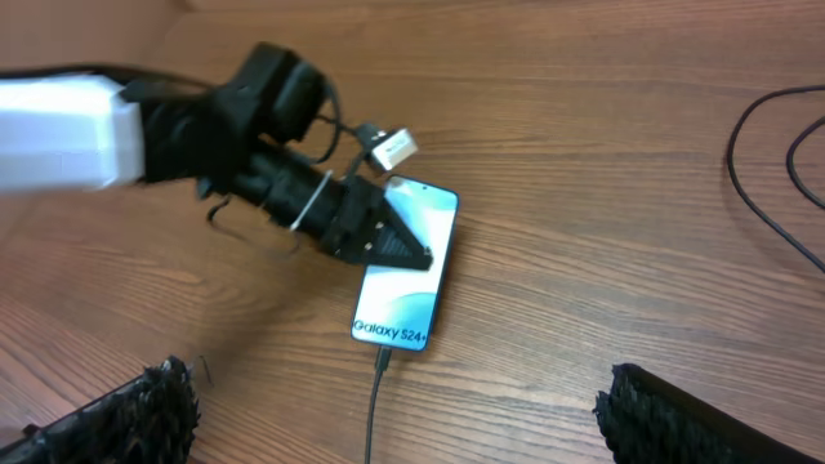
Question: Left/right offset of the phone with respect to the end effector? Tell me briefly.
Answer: For the phone: 16 mm to the left.

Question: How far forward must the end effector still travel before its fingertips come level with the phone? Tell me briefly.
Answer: Approximately 253 mm.

